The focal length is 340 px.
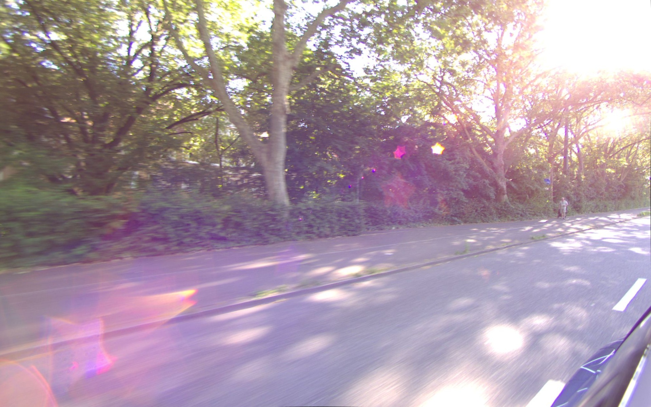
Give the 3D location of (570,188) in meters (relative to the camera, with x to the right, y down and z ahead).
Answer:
(23.30, -1.04, 31.45)

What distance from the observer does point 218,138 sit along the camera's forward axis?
91.7 feet

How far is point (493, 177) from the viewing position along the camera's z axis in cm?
2194

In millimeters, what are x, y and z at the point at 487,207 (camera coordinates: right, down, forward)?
(11056, 526, 22372)

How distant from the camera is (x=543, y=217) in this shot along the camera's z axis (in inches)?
965

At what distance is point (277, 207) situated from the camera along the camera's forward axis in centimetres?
1080

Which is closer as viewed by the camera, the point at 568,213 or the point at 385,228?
the point at 385,228

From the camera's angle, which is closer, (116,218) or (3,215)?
(3,215)

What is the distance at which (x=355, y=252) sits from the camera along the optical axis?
29.4 ft

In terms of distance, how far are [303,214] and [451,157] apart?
12818 millimetres

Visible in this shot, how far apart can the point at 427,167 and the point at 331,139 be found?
24.9ft

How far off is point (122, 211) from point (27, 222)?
1.64m

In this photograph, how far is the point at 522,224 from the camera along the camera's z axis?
18.8 m

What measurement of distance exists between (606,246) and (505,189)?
40.0ft

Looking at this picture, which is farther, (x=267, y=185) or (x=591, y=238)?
(x=591, y=238)

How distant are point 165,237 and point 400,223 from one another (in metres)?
12.4

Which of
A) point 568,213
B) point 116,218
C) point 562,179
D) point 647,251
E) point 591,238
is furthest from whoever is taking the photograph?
point 562,179

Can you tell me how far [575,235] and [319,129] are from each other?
1256 centimetres

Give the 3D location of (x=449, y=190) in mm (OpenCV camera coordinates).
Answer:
(7399, -486, 19410)

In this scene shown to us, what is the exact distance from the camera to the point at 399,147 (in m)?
18.0

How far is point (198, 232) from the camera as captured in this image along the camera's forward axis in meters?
8.80

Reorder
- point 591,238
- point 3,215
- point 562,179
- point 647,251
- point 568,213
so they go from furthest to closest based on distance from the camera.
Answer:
point 562,179 → point 568,213 → point 591,238 → point 647,251 → point 3,215

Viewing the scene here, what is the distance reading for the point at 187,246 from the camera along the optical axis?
866 centimetres
